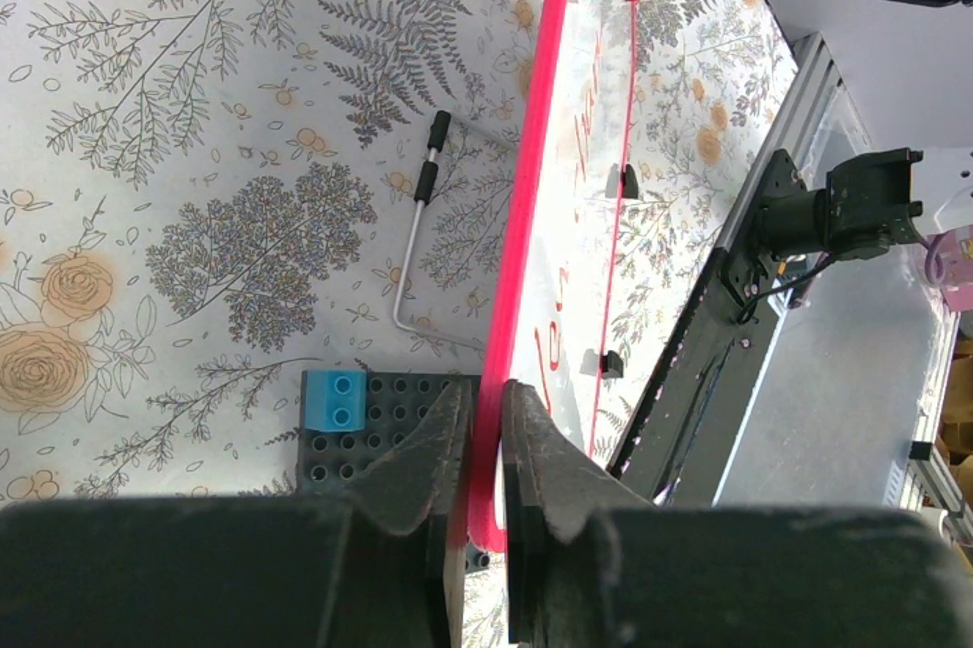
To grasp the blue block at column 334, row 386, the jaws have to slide left.
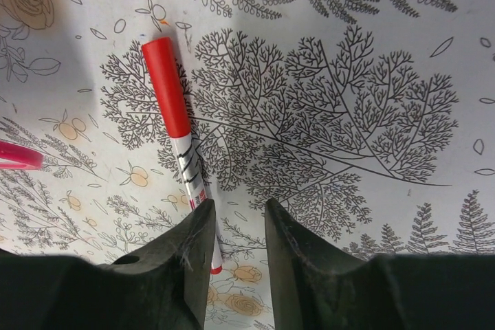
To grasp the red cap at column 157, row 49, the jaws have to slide left.
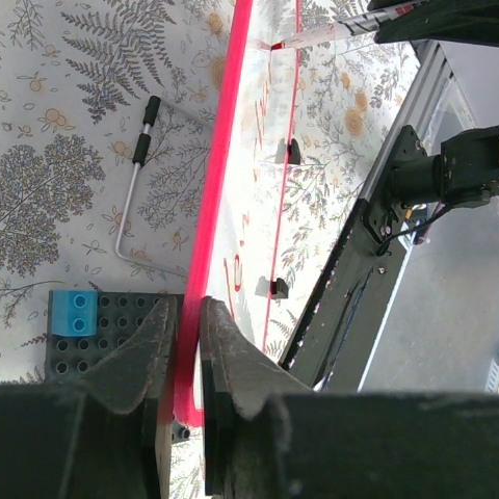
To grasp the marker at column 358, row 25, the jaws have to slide right.
